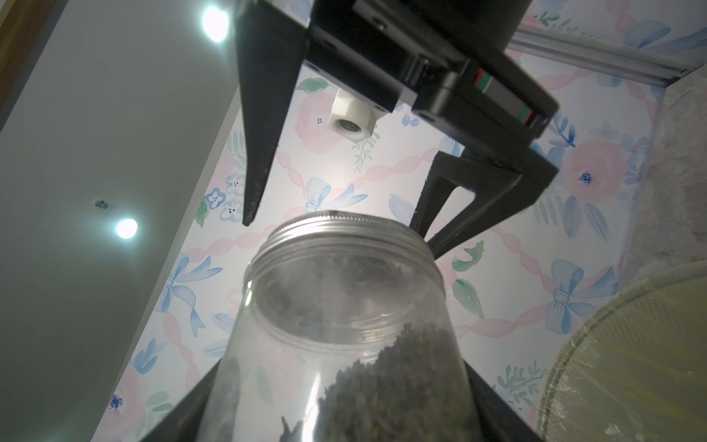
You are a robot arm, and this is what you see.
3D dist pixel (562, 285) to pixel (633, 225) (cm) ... 17.2
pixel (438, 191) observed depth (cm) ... 15.4
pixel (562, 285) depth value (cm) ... 52.3
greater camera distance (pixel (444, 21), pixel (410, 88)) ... pixel (410, 88)
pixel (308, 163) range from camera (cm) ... 61.9
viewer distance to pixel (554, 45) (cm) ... 56.1
